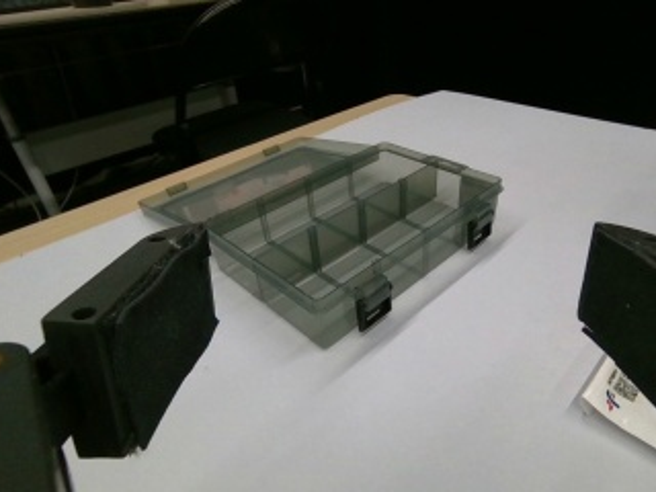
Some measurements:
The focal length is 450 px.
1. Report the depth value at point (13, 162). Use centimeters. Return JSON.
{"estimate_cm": 165.8}
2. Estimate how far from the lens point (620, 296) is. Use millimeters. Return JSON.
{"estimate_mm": 85}
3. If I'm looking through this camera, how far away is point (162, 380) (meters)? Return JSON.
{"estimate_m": 0.077}
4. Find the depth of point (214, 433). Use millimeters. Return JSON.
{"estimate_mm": 232}
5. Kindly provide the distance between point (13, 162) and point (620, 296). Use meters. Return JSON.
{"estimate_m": 1.974}
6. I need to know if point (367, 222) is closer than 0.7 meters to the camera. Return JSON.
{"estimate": true}
